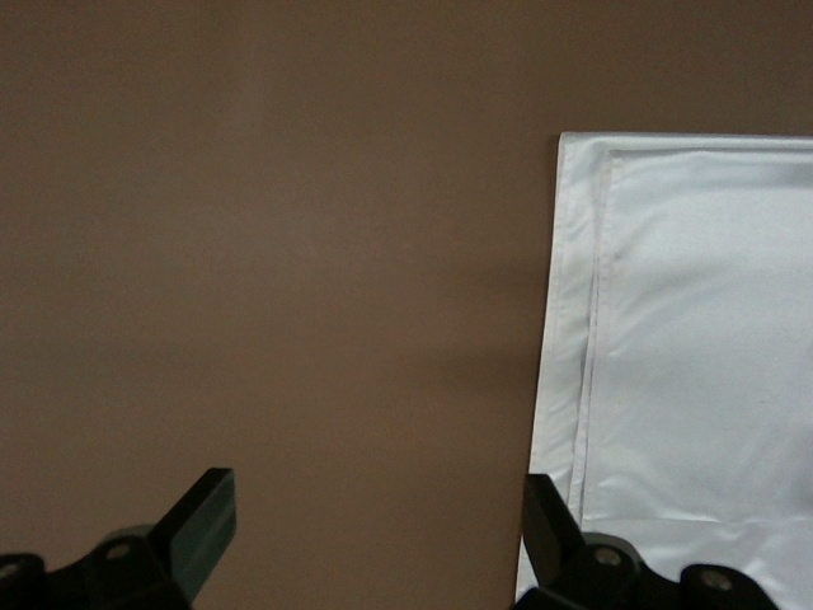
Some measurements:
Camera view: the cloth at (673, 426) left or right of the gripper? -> Right.
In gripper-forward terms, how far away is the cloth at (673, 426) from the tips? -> Roughly 0.302 m.
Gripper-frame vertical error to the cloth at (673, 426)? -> Down 0.076 m.
